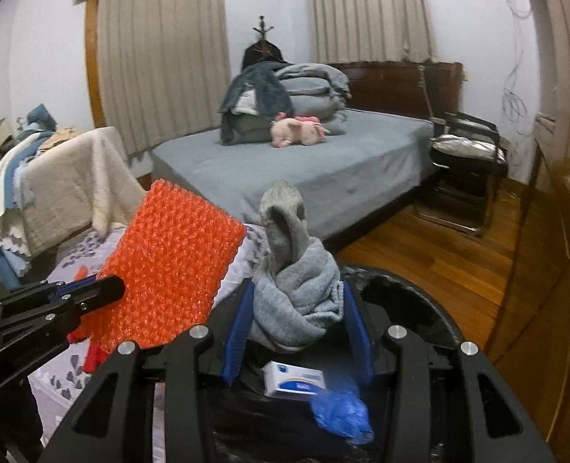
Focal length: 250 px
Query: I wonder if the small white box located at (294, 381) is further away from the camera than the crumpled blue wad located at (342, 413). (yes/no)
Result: Yes.
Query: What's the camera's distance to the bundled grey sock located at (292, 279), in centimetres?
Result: It's roughly 11 centimetres from the lens.
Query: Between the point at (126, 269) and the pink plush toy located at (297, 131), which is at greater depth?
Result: The pink plush toy located at (297, 131) lies farther out.
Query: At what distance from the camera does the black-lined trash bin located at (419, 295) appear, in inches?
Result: Roughly 12 inches.
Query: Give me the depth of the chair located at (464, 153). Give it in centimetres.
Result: Approximately 102 centimetres.
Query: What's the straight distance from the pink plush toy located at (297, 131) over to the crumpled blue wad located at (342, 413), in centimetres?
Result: About 125 centimetres.
